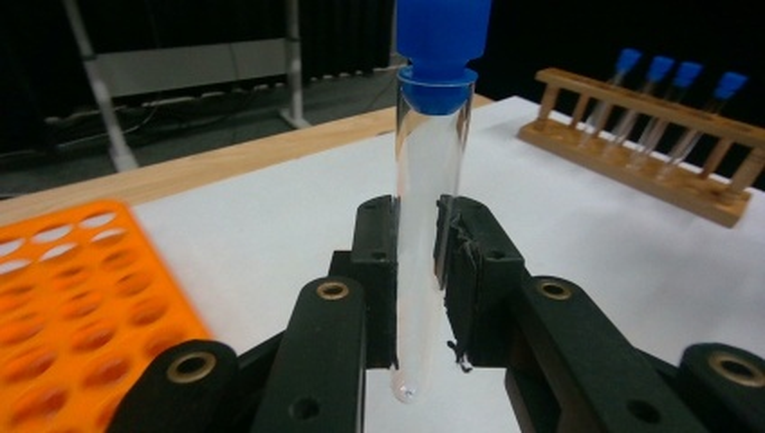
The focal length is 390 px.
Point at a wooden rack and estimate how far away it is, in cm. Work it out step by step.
Pixel: (709, 195)
Edge pixels: (630, 184), (656, 99)
Size in pixels = √((656 − 630)² + (184 − 99)²) = 89 px
Actual size ≈ 8.9 cm
Depth = focal length × actual size / size in pixels = 390 × 8.9 / 89 = 39.0 cm
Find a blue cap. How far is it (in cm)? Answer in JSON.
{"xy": [731, 82], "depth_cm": 35.5}
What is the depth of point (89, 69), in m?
1.294
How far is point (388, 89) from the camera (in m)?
2.464
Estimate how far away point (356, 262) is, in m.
0.076
